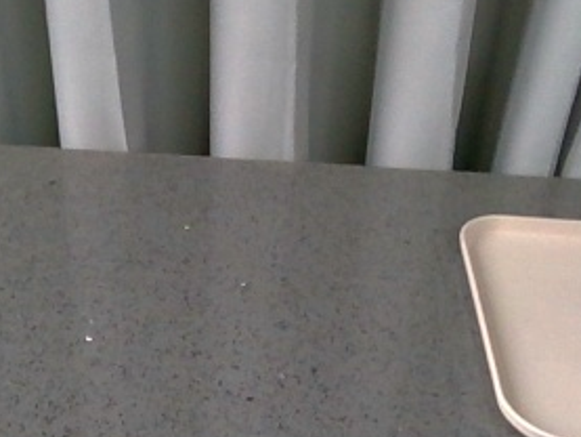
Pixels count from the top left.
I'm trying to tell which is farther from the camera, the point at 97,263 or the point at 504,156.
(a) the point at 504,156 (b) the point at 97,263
(a) the point at 504,156
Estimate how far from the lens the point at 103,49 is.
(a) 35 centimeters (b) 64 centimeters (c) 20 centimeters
(b) 64 centimeters
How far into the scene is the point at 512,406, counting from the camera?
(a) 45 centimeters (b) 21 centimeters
(a) 45 centimeters
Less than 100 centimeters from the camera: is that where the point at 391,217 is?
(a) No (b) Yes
(b) Yes
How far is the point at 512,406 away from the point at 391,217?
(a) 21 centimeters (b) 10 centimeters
(a) 21 centimeters
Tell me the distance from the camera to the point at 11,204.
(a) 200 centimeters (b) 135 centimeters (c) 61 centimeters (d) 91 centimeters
(c) 61 centimeters
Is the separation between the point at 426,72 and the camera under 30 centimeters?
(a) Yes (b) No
(b) No
